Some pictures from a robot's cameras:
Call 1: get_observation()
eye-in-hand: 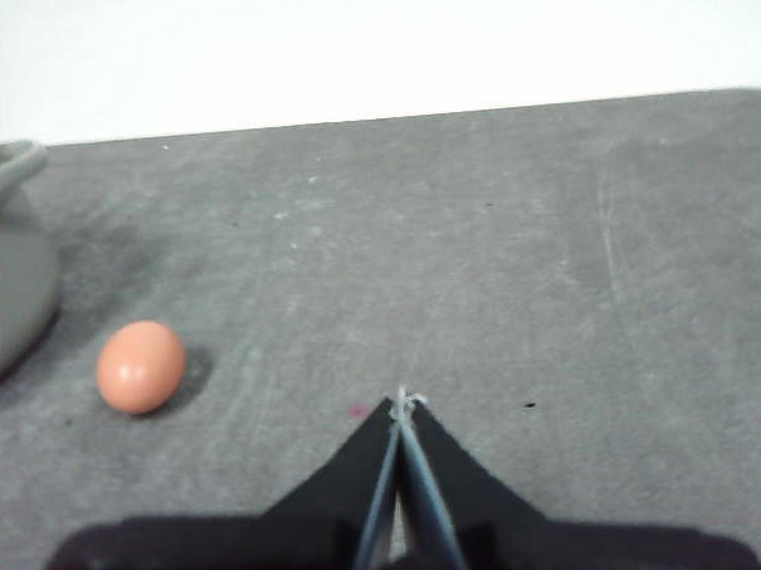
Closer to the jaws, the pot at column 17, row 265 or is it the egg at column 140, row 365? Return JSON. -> {"answer": "egg"}
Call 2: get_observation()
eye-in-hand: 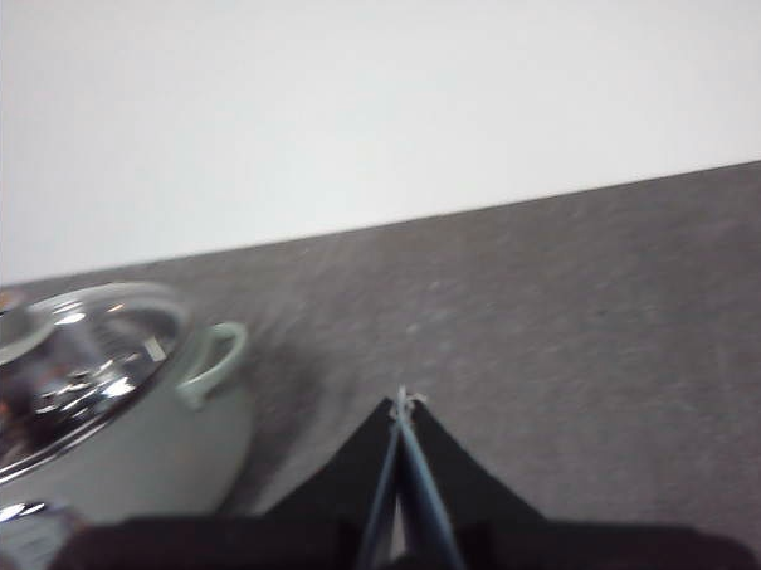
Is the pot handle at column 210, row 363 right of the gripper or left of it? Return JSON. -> {"answer": "left"}
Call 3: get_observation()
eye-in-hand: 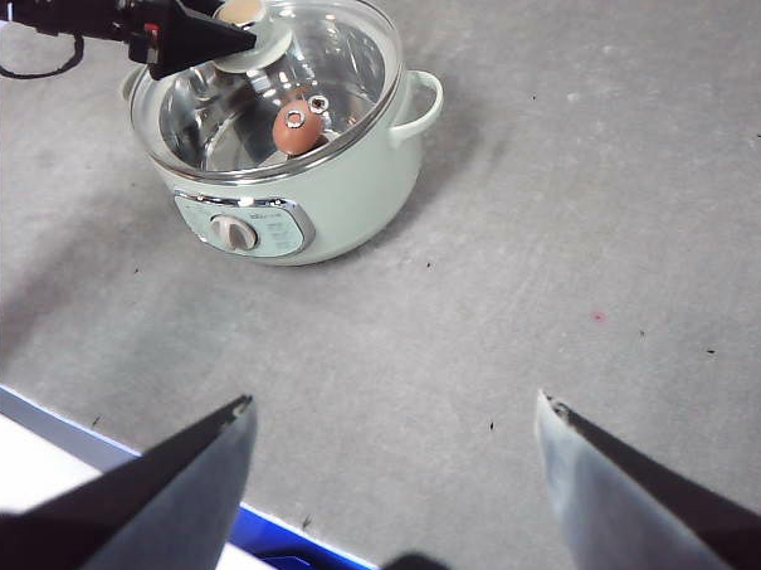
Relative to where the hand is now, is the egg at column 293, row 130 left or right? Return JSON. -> {"answer": "left"}
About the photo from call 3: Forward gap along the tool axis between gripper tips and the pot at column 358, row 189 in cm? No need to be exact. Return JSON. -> {"answer_cm": 36}
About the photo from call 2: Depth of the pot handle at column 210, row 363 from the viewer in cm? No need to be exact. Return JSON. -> {"answer_cm": 41}
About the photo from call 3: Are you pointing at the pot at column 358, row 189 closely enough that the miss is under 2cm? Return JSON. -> {"answer": false}
